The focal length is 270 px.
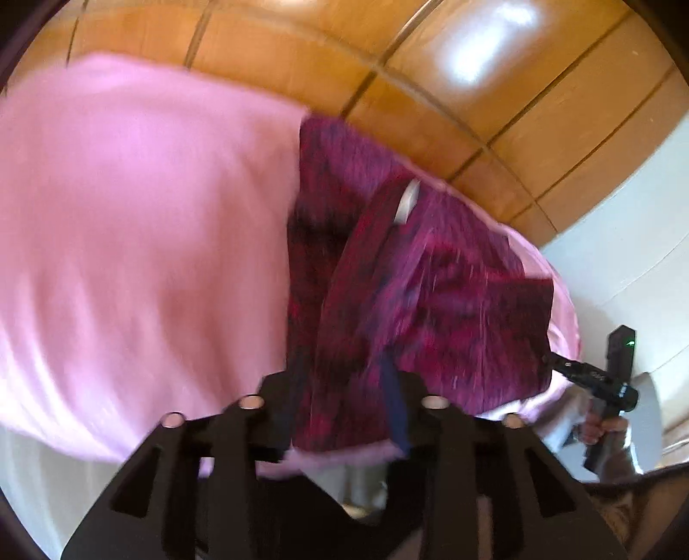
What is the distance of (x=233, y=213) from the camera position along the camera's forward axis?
222mm

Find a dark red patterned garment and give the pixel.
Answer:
(431,293)

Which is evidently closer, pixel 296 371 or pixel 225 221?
pixel 296 371

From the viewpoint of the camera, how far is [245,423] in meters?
0.07

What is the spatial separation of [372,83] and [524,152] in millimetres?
511

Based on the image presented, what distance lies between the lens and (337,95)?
0.46 metres

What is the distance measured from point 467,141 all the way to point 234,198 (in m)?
0.64

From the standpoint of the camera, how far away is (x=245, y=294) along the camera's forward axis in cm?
19.7

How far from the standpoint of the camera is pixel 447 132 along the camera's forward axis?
55.2cm

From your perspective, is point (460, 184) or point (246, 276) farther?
point (460, 184)

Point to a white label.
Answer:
(407,198)

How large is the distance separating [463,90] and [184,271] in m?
0.66

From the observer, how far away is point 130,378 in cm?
12.0

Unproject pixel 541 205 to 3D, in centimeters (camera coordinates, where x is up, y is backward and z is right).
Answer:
(32.6, -78.7, 76.3)

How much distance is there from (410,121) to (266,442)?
26.18 inches

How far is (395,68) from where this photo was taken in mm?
404

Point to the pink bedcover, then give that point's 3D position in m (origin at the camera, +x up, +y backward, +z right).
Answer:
[142, 241], at (0.037, -0.162, -0.162)

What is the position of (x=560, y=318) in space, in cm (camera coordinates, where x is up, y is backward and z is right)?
(-9.5, -63.1, 68.2)

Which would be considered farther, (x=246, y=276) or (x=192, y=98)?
(x=192, y=98)

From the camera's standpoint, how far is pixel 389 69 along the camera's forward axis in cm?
40.7
